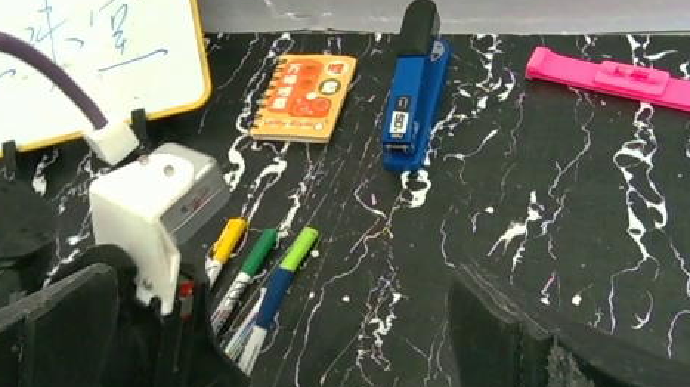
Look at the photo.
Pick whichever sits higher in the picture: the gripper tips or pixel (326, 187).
Pixel (326, 187) is higher in the picture.
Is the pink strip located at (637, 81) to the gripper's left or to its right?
Going by the photo, right.
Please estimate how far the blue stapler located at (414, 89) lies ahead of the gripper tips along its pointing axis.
About 287 mm, forward only.
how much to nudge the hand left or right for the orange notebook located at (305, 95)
It comes to 7 mm to the right.
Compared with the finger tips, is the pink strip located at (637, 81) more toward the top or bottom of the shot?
The pink strip located at (637, 81) is nearer the top of the shot than the finger tips.
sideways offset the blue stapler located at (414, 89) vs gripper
94 mm to the right or so.
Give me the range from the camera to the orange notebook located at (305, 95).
It's about 545 mm away.
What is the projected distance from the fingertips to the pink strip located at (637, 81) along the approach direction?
The pink strip located at (637, 81): 276 mm.
